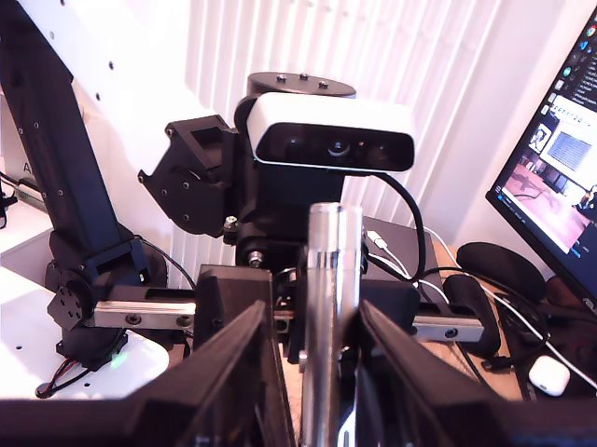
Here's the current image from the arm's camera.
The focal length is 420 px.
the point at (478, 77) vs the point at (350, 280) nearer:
point at (350, 280)
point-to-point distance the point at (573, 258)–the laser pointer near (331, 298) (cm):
67.4
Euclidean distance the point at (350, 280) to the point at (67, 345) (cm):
45.4
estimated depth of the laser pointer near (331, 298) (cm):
11.0
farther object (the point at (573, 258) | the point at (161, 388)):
point at (573, 258)
